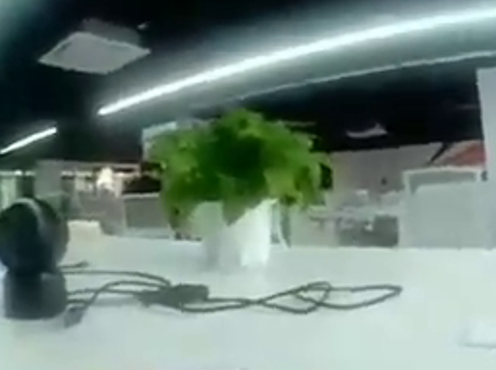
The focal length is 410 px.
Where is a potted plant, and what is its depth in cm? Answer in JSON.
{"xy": [236, 166], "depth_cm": 75.3}
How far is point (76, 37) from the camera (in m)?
3.705
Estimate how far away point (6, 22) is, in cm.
332.4
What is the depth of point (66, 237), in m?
0.475
